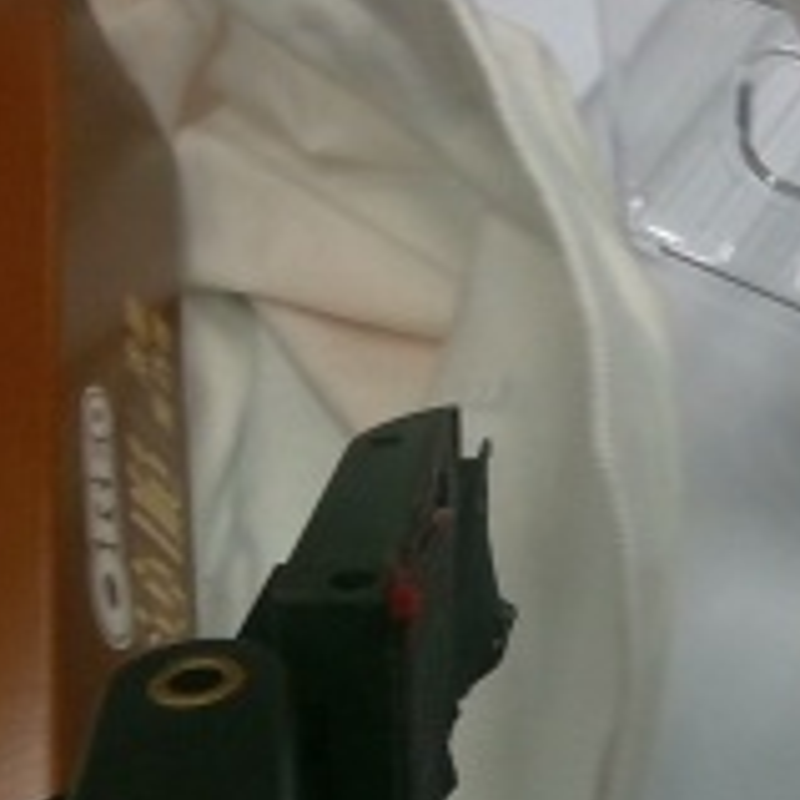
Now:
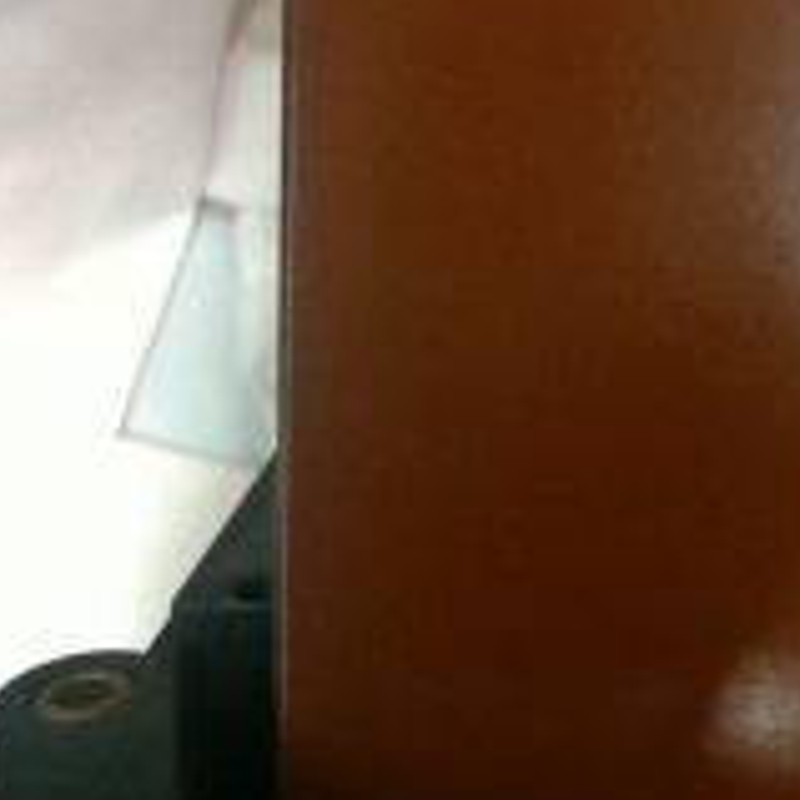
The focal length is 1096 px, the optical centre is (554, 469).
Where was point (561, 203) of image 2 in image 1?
out of view
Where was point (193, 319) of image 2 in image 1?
hidden
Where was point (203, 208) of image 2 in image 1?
hidden
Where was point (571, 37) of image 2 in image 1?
out of view
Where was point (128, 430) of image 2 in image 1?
out of view
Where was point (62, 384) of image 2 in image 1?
out of view
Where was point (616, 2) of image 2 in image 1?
out of view
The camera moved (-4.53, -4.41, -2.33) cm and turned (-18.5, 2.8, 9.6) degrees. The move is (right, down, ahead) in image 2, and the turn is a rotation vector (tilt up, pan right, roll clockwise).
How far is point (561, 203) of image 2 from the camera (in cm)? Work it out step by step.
Match in image 1: out of view, so can't triangulate
Depth ≈ 6.9 cm
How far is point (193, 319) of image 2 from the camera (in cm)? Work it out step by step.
Match in image 1: hidden, so can't triangulate
Depth ≈ 24.2 cm
